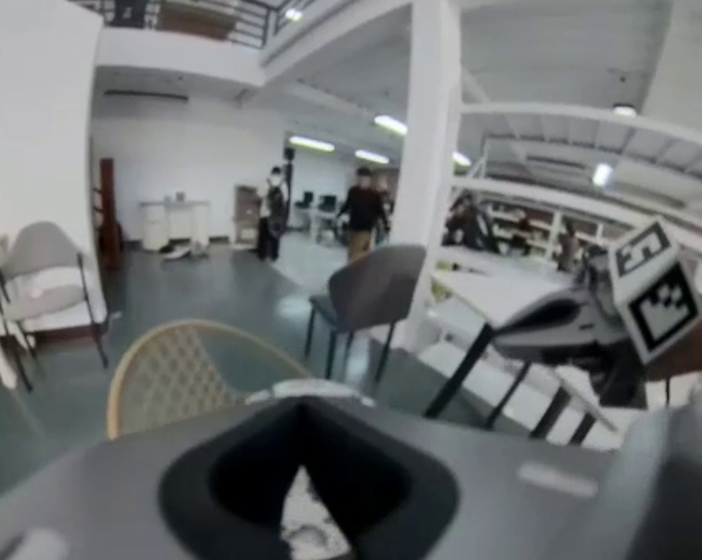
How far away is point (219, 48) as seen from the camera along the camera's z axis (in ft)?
6.691

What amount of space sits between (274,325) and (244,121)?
3660 mm

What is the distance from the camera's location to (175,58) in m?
1.735

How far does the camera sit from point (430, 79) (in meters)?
1.247

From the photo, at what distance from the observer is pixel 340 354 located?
1661 millimetres

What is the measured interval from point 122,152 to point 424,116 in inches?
143.54

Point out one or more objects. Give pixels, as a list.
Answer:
- chair (178, 363)

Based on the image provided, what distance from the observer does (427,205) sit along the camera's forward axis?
4.920 ft

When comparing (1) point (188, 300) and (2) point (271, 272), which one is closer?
(1) point (188, 300)

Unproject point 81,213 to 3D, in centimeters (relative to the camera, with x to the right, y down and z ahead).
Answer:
(-157.8, -40.5, 91.7)

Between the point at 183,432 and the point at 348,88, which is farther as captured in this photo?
the point at 348,88

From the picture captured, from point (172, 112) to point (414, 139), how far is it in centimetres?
347.2

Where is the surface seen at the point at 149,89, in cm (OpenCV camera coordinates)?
(-256.6, -261.2, 210.9)

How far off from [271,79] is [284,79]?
16.7 cm

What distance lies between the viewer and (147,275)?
2135 millimetres

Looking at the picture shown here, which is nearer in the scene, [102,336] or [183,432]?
[183,432]

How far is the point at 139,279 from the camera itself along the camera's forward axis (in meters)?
2.034

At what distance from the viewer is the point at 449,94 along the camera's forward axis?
1.300 meters
